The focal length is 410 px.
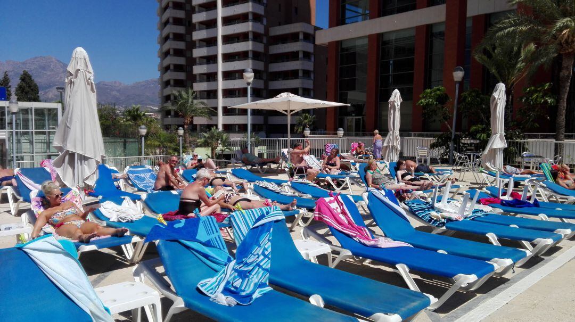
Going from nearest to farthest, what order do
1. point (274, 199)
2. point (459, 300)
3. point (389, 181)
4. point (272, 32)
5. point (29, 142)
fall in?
1. point (459, 300)
2. point (274, 199)
3. point (389, 181)
4. point (29, 142)
5. point (272, 32)

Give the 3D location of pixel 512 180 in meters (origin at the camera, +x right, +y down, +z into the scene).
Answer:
(3.81, 0.32, 6.91)

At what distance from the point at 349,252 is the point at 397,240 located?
87 centimetres

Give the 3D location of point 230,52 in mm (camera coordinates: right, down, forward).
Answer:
(-6753, -12936, 48656)

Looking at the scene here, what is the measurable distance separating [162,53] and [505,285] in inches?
2369

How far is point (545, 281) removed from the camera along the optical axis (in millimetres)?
4078

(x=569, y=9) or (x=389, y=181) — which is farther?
(x=569, y=9)

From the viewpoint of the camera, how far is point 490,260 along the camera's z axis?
3.74 metres

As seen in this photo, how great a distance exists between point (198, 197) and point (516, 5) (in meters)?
22.7

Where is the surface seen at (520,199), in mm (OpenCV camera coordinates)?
(3757, 627, 6590)

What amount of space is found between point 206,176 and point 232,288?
101 inches

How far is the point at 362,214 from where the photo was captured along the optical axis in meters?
7.30

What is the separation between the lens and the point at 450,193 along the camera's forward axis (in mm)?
9086

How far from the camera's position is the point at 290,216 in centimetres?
717

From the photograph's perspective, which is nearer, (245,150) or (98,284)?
(98,284)

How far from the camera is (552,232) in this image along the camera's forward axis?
4816mm

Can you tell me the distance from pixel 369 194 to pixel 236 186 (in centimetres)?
371

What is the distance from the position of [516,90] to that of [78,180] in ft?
73.0

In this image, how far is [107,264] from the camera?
4645 mm

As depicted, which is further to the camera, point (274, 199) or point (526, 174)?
point (526, 174)

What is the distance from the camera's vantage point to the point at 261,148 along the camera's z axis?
54.4 feet

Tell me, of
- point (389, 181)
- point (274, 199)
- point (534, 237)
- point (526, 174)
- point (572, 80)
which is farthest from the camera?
point (572, 80)

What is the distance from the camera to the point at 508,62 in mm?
17500
